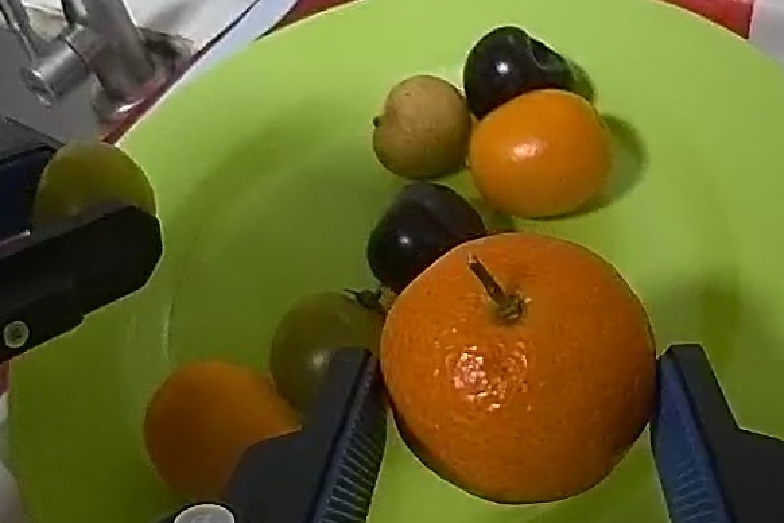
If a vertical crop line were drawn between the tap seen at (x=97, y=47) and the small orange seen at (x=539, y=157), which side, right or left, should you keep to retain the tap seen at (x=97, y=47)?
left

If a horizontal line sweeps down the photo from its top edge, which would it touch first, the small orange seen at (x=539, y=157) or the large orange mandarin seen at (x=516, y=357)?
the small orange

If they were matching objects, which would take up fewer pixels in this wrist-camera shot, the small orange seen at (x=539, y=157) or the tap seen at (x=97, y=47)?
the tap

If the image were displayed upside down on a monitor, which of the tap seen at (x=97, y=47) or the large orange mandarin seen at (x=516, y=357) would a viewer see further down the screen?
the tap

If objects in the photo were listed from top to bottom, which of the tap seen at (x=97, y=47) or the small orange seen at (x=539, y=157) would come earlier?
the tap

If the tap seen at (x=97, y=47) were perfectly sharp in this shot, would any blur on the small orange seen at (x=539, y=157) come from it being in front of the focus or behind the focus?
in front of the focus

